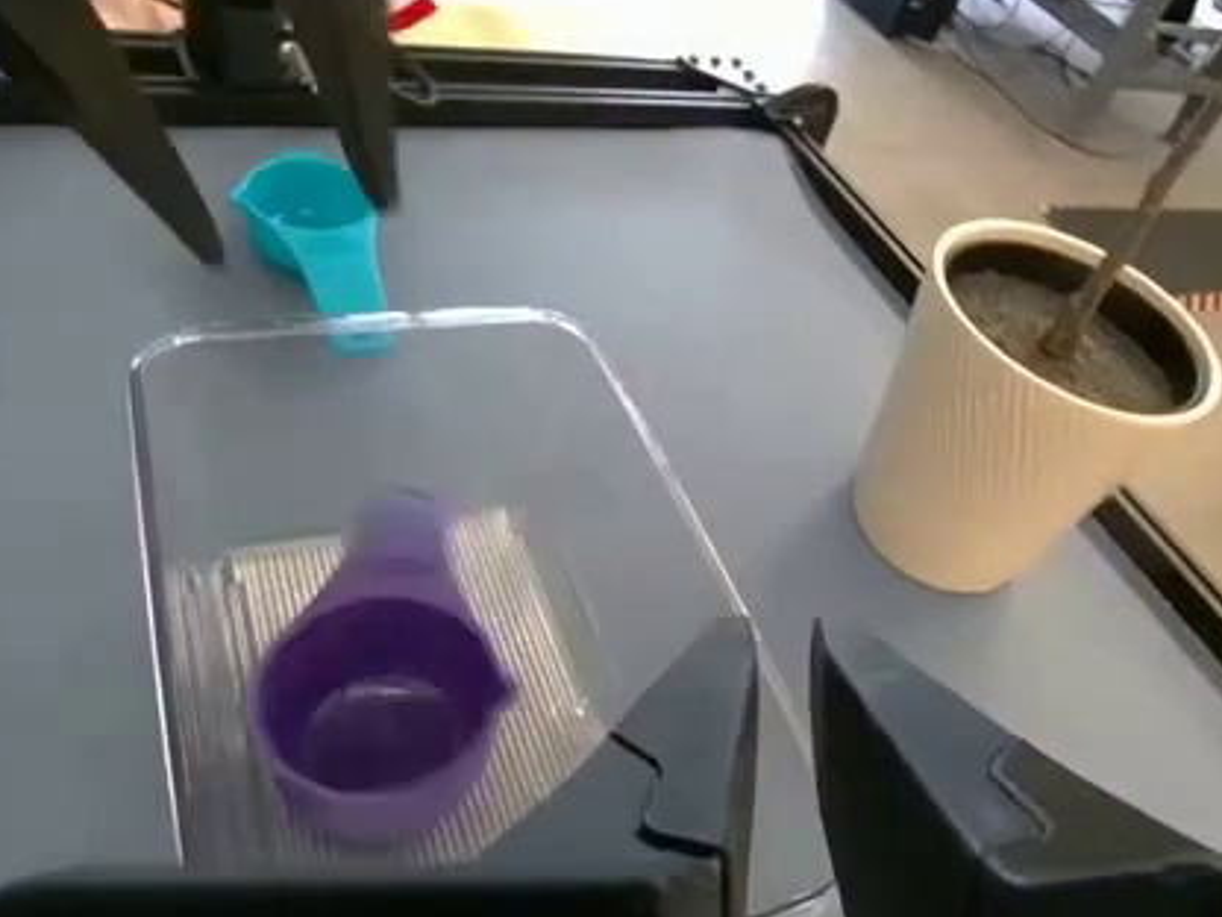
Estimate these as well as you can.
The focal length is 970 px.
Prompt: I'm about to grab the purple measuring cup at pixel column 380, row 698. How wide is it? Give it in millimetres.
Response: approx. 74 mm

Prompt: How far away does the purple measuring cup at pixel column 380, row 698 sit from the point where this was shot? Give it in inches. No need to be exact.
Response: approx. 13 in

